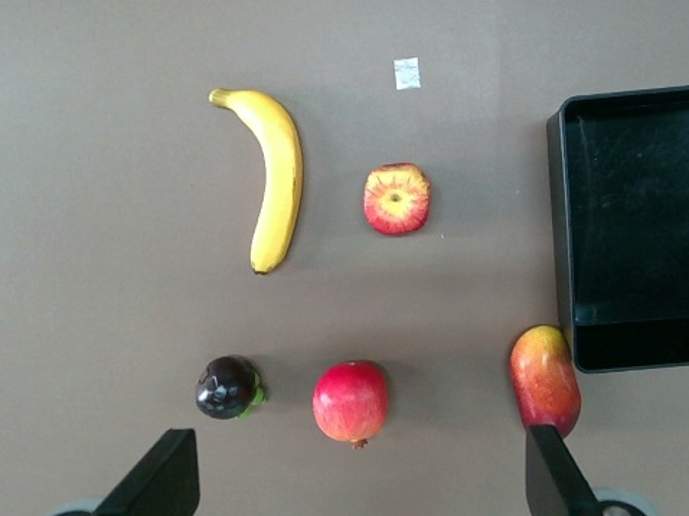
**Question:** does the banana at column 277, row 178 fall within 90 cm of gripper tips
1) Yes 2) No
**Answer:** 1

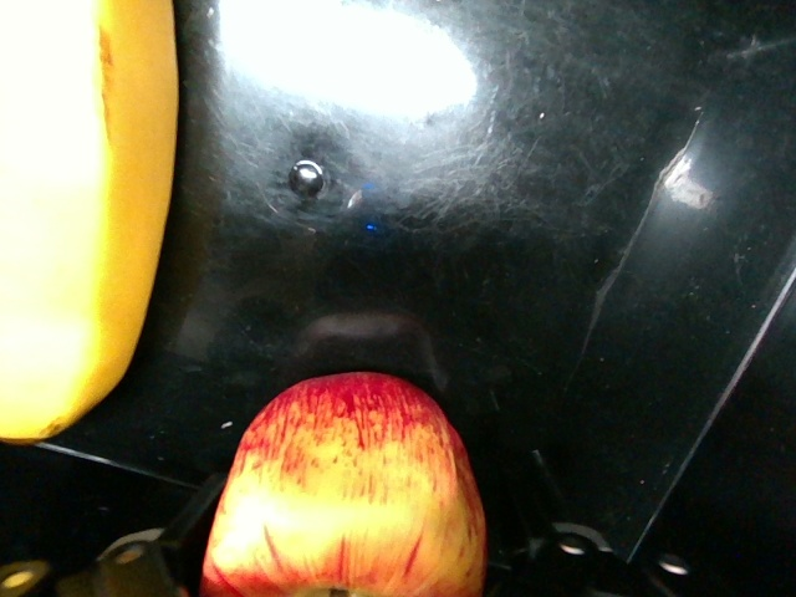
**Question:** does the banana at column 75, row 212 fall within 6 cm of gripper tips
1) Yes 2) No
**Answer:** 2

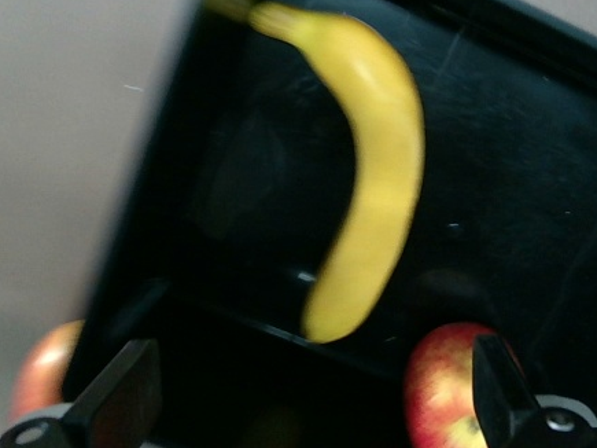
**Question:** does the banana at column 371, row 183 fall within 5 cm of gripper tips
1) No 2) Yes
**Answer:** 1

